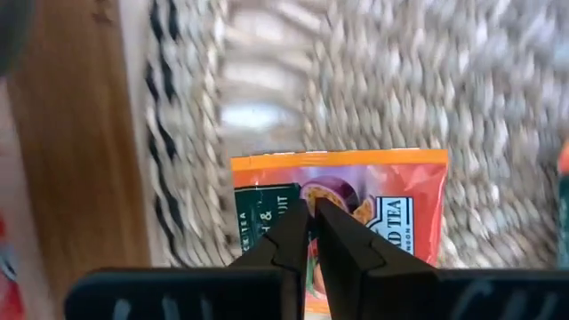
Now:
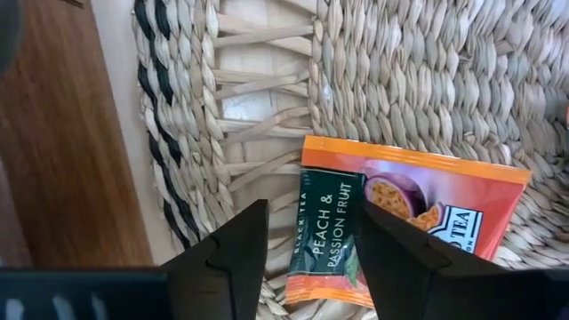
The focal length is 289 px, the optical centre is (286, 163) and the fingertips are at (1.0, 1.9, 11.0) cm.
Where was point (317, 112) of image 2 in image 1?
[311, 130]
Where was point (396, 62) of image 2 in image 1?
[392, 89]
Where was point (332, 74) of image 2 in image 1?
[328, 93]
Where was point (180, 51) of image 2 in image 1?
[187, 57]
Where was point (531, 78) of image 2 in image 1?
[527, 121]
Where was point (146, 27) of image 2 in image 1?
[158, 31]
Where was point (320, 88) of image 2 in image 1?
[315, 106]
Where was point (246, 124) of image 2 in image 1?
[240, 131]
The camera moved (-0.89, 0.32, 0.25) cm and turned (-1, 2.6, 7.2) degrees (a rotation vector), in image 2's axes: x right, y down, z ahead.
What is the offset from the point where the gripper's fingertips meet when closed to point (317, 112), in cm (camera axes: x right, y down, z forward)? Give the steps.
Match in image 1: (311, 130)
Lens distortion: small
Without the rotation = (311, 130) rotated by (1, -2.6, -7.2) degrees = (293, 123)
Shift in x = 293 - 317 = -24 px
Pixels from centre = 293 - 286 = 7 px
Depth = (focal length × move right - pixels from centre × move ahead) / shift = (289 × (-0.89) - 7 × 0.25) / (-24) = (-257.21 - 1.75) / (-24) = -258.96 / (-24) = 10.8 cm
Right of the camera = (x - centre x) × depth / focal length = (317 - 286) × 10.8 / 289 = 1.2 cm
Down from the camera = (y - centre y) × depth / focal length = (112 - 163) × 10.8 / 289 = -1.9 cm
From the fingertips = (right, down, depth) - fingertips = (1.2, -1.9, 10.8) - (1.0, 1.9, 11.0) = (0.2, -3.8, -0.2) cm
If I closed now, would that point be between the fingertips? no
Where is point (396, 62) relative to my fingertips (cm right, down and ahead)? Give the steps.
Match in image 1: (392, 89)
Lens distortion: small
Without the rotation = (392, 89) rotated by (1, -2.6, -7.2) degrees = (368, 73)
Shift in x = 368 - 396 = -28 px
Pixels from centre = 368 - 286 = 82 px
Depth = (focal length × move right - pixels from centre × move ahead) / shift = (289 × (-0.89) - 82 × 0.25) / (-28) = (-257.21 - 20.5) / (-28) = -277.71 / (-28) = 9.9 cm
Right of the camera = (x - centre x) × depth / focal length = (396 - 286) × 9.9 / 289 = 3.8 cm
Down from the camera = (y - centre y) × depth / focal length = (62 - 163) × 9.9 / 289 = -3.5 cm
From the fingertips = (right, down, depth) - fingertips = (3.8, -3.5, 9.9) - (1.0, 1.9, 11.0) = (2.8, -5.4, -1.1) cm
If I closed now, would that point be between the fingertips? no
